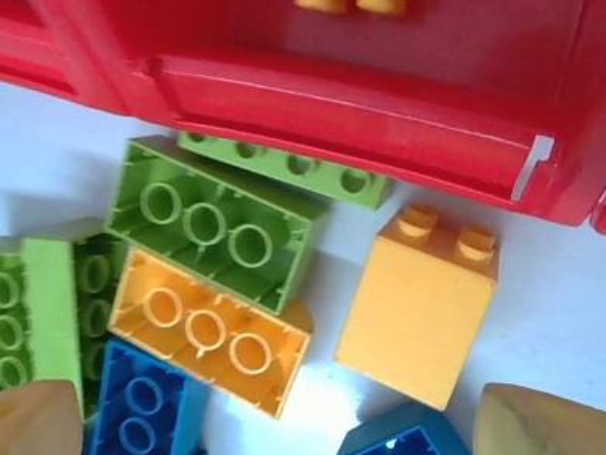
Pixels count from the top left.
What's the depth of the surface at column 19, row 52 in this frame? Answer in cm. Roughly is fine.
17 centimeters.

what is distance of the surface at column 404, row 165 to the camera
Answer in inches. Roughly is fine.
6 inches.

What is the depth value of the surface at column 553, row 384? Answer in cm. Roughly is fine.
18 centimeters.

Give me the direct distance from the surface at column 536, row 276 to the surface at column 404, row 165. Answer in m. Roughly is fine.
0.06 meters.

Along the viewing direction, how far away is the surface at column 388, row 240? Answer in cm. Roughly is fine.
16 centimeters.

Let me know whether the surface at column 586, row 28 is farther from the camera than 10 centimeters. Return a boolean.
True

